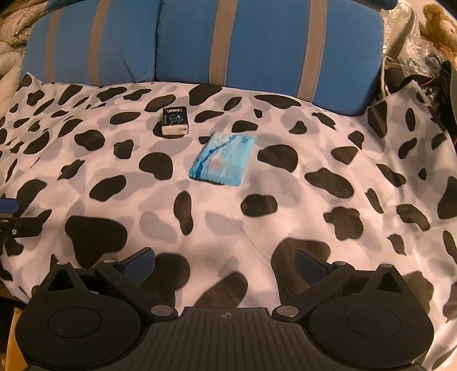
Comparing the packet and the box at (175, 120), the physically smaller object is the box.
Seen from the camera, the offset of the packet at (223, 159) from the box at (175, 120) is 9 cm to the right, 9 cm down and 5 cm back.
